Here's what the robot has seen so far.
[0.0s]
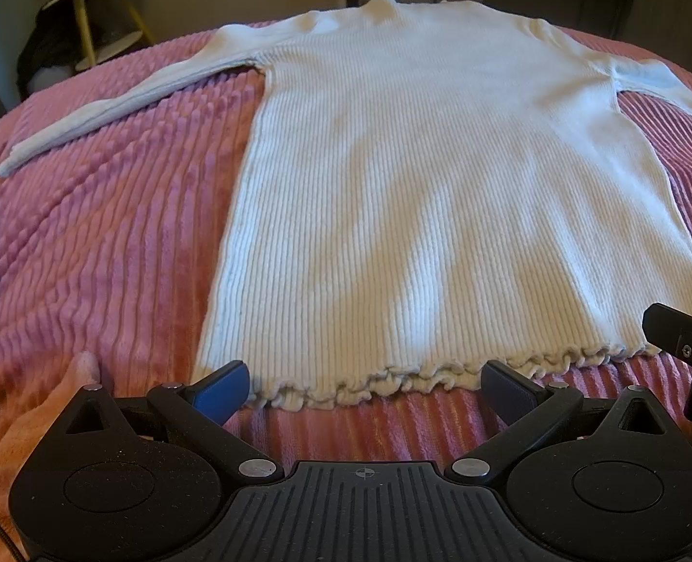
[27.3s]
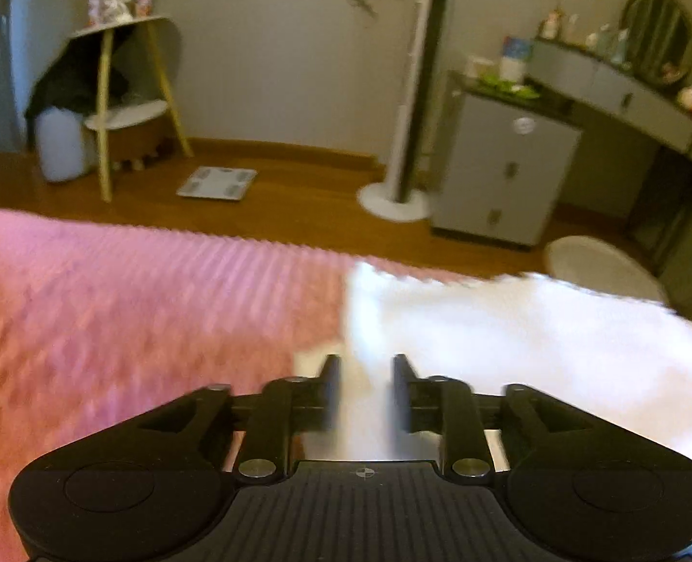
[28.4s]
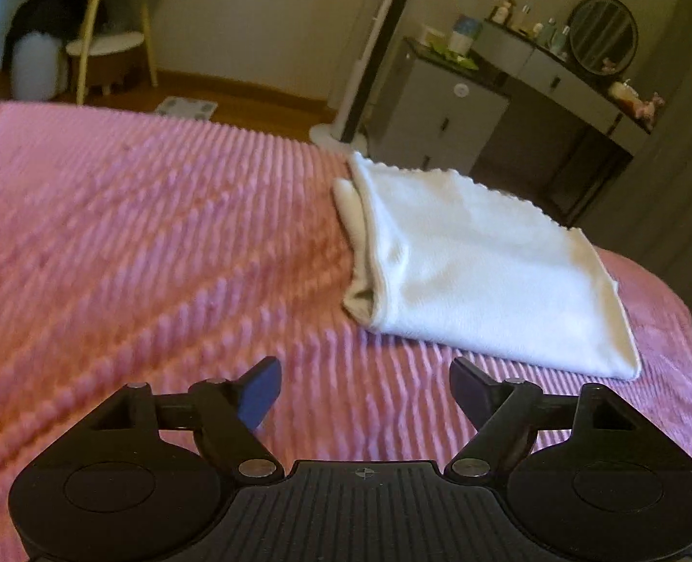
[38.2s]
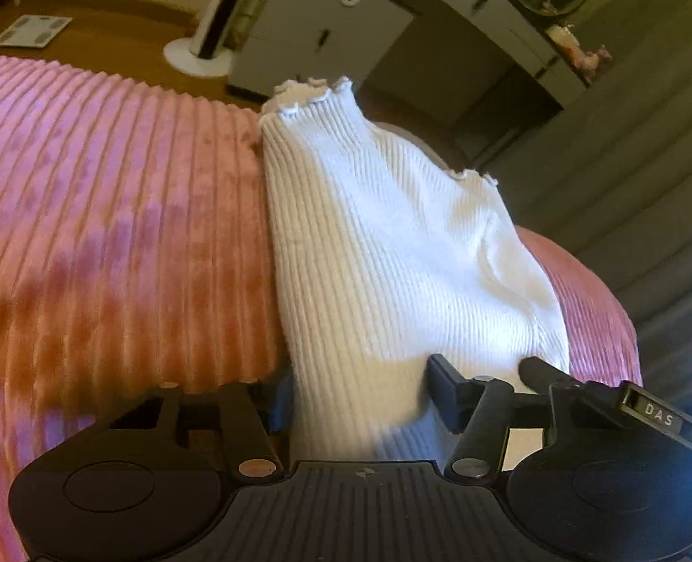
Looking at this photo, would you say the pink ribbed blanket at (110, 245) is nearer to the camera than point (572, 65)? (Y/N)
Y
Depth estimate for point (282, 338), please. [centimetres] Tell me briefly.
14.1 cm.
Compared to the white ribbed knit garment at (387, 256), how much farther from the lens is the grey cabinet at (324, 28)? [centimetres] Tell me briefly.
69.5 cm.
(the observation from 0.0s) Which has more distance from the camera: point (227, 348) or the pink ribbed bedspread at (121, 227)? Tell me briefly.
The pink ribbed bedspread at (121, 227).
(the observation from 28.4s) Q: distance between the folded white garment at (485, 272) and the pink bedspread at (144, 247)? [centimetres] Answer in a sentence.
My estimate is 32.1 cm.
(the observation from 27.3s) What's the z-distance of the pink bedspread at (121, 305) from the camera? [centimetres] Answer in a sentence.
The pink bedspread at (121, 305) sits about 22.1 cm away.
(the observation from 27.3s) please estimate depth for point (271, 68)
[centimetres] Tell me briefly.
Somewhere near 131.5 cm.
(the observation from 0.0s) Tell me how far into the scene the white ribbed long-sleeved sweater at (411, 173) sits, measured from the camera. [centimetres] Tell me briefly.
Depth: 24.8 cm.
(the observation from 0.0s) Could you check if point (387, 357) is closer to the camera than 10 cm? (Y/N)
N
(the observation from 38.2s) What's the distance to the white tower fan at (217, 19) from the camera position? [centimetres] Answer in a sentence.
The white tower fan at (217, 19) sits about 88.6 cm away.
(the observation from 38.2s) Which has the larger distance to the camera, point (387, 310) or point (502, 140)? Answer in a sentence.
Point (502, 140) is more distant.
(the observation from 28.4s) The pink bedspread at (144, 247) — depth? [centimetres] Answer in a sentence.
The camera is 26.9 cm from the pink bedspread at (144, 247).
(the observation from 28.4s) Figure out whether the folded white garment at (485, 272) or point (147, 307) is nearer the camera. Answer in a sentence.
Point (147, 307) is nearer the lens.
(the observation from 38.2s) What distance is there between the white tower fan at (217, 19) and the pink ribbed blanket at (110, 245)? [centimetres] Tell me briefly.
Around 117.5 cm, point to point.
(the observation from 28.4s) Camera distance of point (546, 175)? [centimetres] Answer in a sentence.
Point (546, 175) sits about 177.8 cm away.
